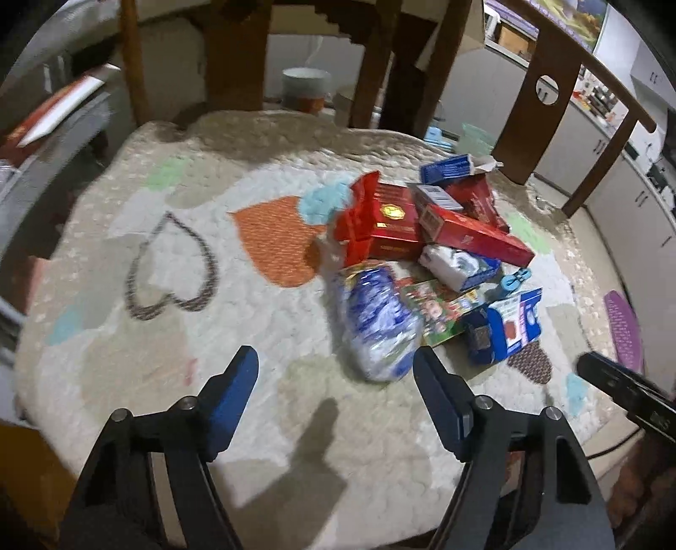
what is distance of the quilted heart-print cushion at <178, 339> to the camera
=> About 0.178 m
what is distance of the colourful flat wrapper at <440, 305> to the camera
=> About 0.210 m
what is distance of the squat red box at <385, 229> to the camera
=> About 0.230 m
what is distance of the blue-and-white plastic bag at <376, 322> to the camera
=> About 0.171 m
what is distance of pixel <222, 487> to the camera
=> About 0.125 m
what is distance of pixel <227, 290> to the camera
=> About 0.210 m
